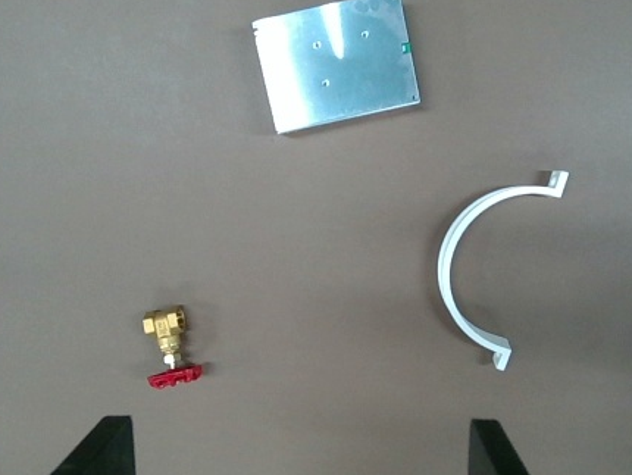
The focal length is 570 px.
How distant is the surface at (127,465) from the surface at (213,127) (centimeters)? 43.1cm
Is the surface at (127,465) or the surface at (303,193) the nearer one? the surface at (127,465)
So how far away from us is the surface at (371,436) in this picture (centimeters)? 58.9cm
What's the z-distance of the surface at (213,127) from the camera (centimeters)? 54.5cm
distance from camera to the surface at (133,106) (centimeters)? 54.4cm
How far back from the lens is the surface at (559,425) (centimeters)? 58.0cm
Please report the distance between the lens and the surface at (493,169). Use centimeters. 54.2cm
What's the distance between the surface at (493,169) and the surface at (371,436) (centimeters)? 29.7cm
